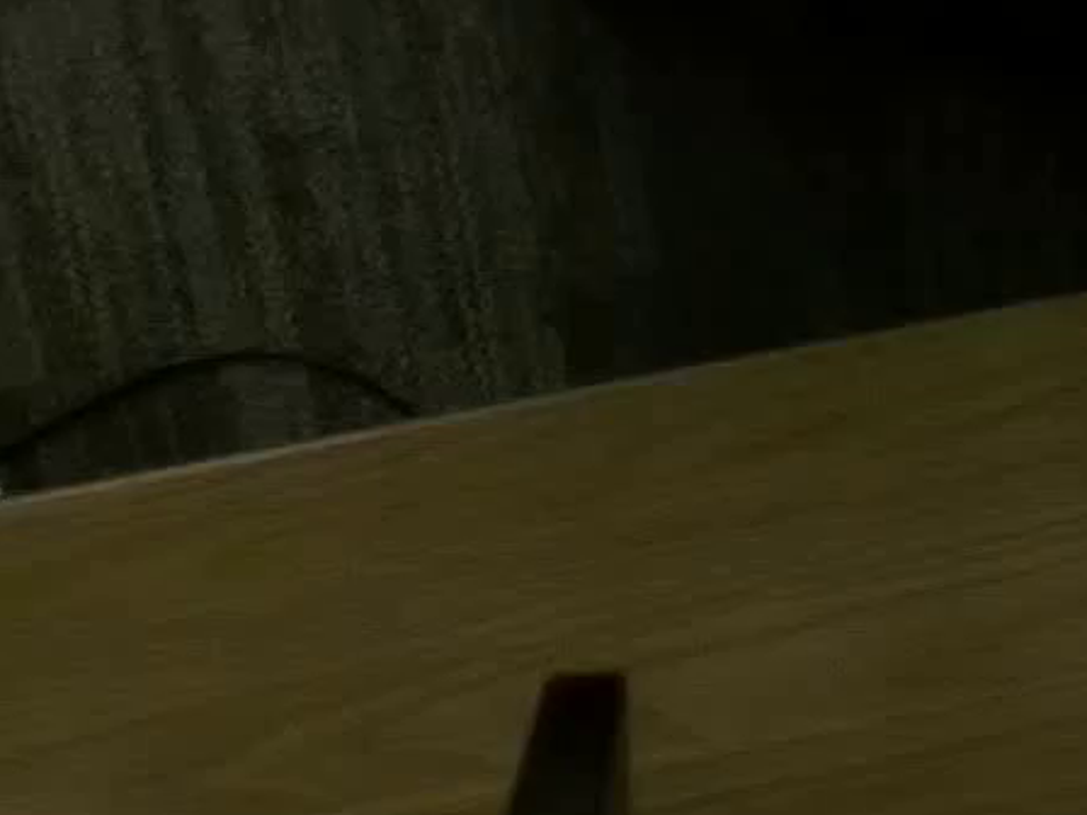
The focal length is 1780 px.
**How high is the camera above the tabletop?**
About 21.8 in

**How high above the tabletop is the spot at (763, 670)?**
About 0.0 in

